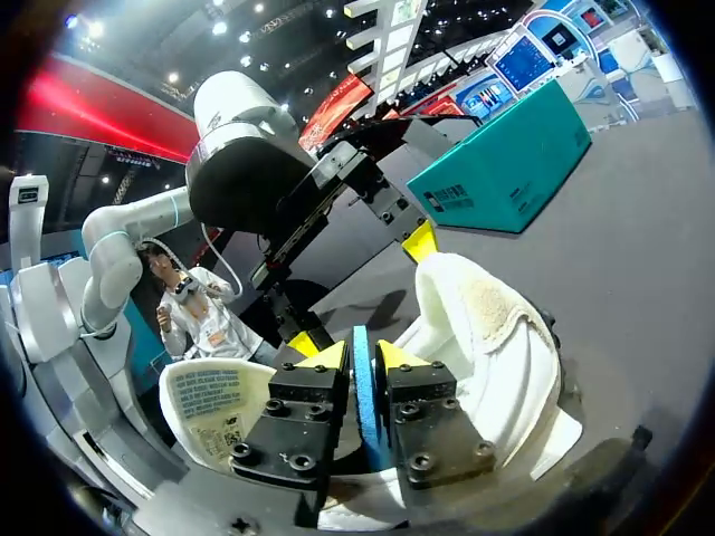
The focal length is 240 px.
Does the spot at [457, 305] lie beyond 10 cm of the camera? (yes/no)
no
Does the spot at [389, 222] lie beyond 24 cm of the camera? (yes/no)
no
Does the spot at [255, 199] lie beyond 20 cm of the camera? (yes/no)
no
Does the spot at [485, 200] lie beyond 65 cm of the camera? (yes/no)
no
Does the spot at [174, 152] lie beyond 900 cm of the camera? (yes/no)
no
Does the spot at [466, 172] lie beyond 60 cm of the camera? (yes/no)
no
